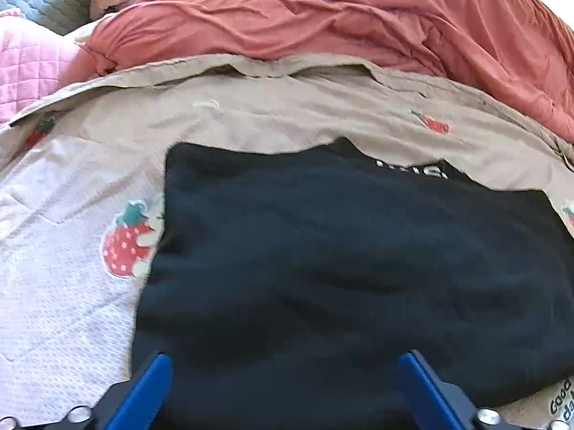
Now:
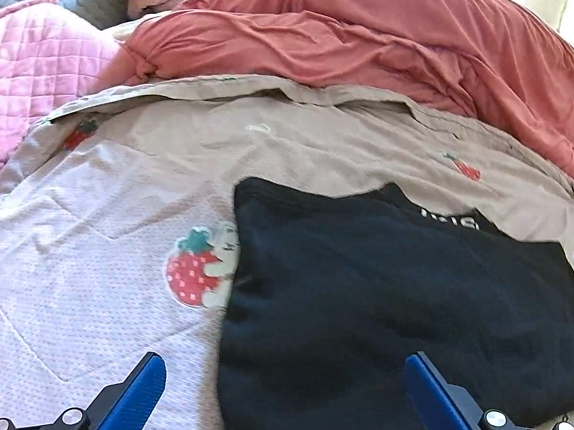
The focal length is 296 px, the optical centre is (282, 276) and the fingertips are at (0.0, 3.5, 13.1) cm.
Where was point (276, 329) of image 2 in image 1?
[194, 289]
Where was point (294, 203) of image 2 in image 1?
[225, 162]
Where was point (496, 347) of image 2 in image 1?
[470, 300]
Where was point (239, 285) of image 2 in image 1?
[160, 248]
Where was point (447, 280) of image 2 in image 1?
[406, 230]
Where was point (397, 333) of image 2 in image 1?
[340, 287]
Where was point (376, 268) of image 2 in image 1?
[319, 221]
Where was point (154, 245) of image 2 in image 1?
[94, 224]
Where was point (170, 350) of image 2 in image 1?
[98, 322]
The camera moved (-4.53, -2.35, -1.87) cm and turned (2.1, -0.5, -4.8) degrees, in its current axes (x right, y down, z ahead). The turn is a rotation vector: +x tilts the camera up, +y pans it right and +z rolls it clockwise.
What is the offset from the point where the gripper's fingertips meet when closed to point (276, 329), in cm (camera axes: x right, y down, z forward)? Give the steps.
Match in image 1: (194, 289)
Lens distortion: small
Without the rotation = (194, 289) rotated by (-2.1, 0.5, 4.8) degrees = (195, 293)
Shift in x = 195 - 276 = -81 px
Pixels from centre = 195 - 282 = -87 px
Depth = (focal length × move right - pixels from centre × move ahead) / shift = (296 × (-4.53) - (-87) × (-1.87)) / (-81) = (-1340.88 - 162.69) / (-81) = -1503.57 / (-81) = 18.6 cm
Right of the camera = (x - centre x) × depth / focal length = (276 - 282) × 18.6 / 296 = -0.4 cm
Down from the camera = (y - centre y) × depth / focal length = (329 - 276) × 18.6 / 296 = 3.3 cm
Offset = (right, down, depth) - fingertips = (-0.4, 3.3, 18.6) - (0.0, 3.5, 13.1) = (-0.4, -0.2, 5.5) cm
Between the fingers? no
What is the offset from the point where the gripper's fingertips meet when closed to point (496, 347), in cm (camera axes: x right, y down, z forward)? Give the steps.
Match in image 1: (470, 300)
Lens distortion: too large to triangulate
Depth ≈ 18.5 cm
Right of the camera ≈ 17.1 cm
Down from the camera ≈ 5.7 cm
Offset = (right, down, depth) - fingertips = (17.1, 5.7, 18.5) - (0.0, 3.5, 13.1) = (17.1, 2.2, 5.4) cm
Between the fingers? no
